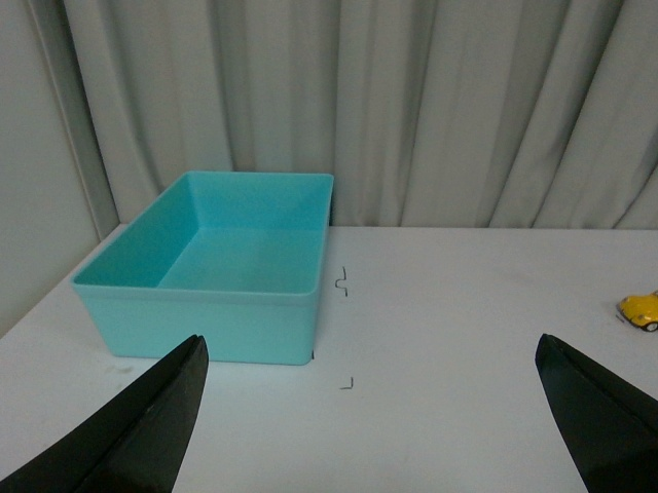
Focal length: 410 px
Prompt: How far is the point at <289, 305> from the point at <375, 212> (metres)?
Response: 0.297

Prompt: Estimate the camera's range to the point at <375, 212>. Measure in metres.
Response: 0.621

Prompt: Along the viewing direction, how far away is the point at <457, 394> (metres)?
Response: 0.404

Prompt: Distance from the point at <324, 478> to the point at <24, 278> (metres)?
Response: 0.448

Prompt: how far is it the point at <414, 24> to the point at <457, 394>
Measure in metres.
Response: 0.416

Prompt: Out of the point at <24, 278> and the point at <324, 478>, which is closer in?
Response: point at <324, 478>

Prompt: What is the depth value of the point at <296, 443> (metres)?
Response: 0.357

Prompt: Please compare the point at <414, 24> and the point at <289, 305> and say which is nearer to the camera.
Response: point at <289, 305>

